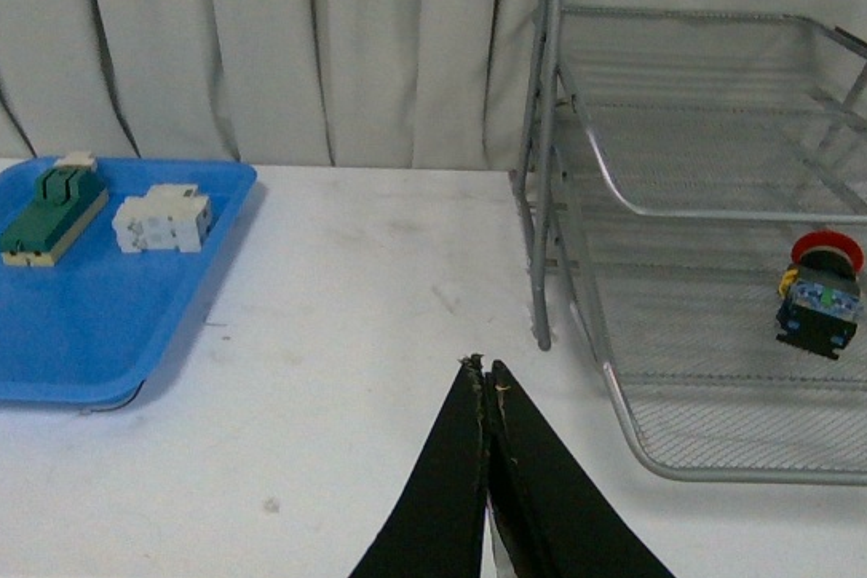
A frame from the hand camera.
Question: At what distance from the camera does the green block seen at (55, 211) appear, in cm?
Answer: 58.8 cm

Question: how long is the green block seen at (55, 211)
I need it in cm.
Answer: 12.3 cm

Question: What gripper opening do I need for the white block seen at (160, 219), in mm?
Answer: 84 mm

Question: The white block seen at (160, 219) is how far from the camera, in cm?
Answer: 56.4 cm

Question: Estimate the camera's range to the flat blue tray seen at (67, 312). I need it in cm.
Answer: 50.9 cm

